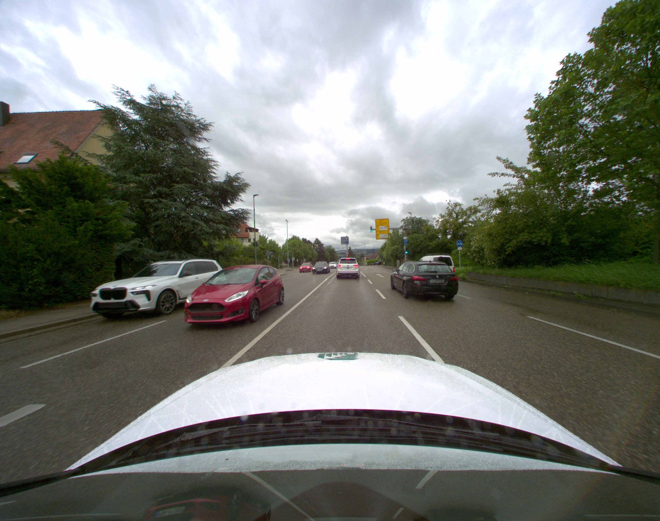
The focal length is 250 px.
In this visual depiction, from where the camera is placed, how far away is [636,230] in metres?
11.4

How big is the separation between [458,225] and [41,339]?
118 ft

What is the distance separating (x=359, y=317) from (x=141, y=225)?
1925 cm

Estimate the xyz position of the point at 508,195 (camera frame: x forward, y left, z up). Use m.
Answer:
(12.32, -8.66, 3.14)

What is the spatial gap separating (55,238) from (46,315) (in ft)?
8.33

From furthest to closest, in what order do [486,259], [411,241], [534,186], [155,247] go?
[411,241], [155,247], [486,259], [534,186]

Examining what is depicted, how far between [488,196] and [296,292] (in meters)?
11.6

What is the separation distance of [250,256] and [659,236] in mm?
32436

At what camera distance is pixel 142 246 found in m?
17.6

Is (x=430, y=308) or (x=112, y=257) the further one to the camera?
(x=112, y=257)

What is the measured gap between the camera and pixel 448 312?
23.0ft

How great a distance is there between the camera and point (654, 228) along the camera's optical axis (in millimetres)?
7726

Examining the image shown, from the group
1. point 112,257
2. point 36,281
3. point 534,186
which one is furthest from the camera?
point 534,186

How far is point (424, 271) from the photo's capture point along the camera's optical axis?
27.8ft

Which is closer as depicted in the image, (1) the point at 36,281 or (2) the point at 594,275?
(1) the point at 36,281

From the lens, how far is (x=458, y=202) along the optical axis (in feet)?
112

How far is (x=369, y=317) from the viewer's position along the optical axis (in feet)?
21.3

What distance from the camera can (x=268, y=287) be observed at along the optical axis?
742cm

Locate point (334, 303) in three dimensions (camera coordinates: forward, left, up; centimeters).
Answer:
(862, 0, -153)

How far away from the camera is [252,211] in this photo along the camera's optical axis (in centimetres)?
2418

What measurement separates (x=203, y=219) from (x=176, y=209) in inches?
96.6

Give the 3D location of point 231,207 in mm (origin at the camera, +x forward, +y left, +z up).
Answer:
(25028, 10499, 5112)

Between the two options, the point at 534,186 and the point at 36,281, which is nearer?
the point at 36,281
